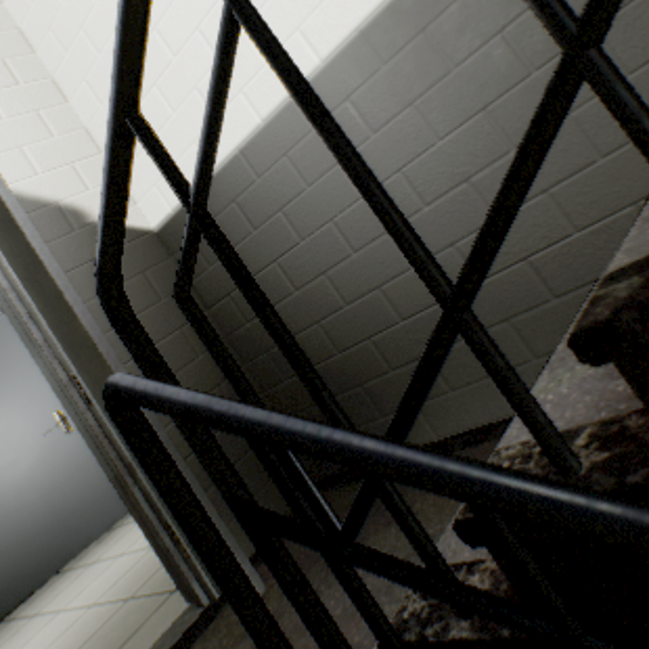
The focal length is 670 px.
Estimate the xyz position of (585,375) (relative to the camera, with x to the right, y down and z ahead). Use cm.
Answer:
(41, 7, 114)

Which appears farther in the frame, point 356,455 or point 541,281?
point 541,281

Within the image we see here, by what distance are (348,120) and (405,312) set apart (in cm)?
81

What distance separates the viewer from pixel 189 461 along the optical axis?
3.10m

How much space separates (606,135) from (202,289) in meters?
2.04

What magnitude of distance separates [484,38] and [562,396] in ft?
4.64

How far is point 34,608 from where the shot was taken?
16.4ft

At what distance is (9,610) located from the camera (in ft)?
17.2

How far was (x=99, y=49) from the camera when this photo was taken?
119 inches

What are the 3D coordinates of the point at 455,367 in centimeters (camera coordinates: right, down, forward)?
(50, 14, 277)

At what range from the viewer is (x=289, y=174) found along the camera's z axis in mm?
2757

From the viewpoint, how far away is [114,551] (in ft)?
16.5

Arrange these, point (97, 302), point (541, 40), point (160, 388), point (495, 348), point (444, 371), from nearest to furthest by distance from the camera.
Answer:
1. point (495, 348)
2. point (160, 388)
3. point (541, 40)
4. point (444, 371)
5. point (97, 302)

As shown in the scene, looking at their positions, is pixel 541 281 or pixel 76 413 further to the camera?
pixel 76 413

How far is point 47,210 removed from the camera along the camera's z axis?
119 inches

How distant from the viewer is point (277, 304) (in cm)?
315

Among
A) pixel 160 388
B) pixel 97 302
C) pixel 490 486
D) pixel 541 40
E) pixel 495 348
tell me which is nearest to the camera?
pixel 490 486

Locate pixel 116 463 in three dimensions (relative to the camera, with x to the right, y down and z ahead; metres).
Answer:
(-0.89, 0.57, 2.90)

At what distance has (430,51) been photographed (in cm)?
219

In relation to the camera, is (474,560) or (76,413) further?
(76,413)

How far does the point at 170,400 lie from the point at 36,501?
198 inches

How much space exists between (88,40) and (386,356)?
6.81 ft

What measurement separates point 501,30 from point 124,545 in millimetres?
4338
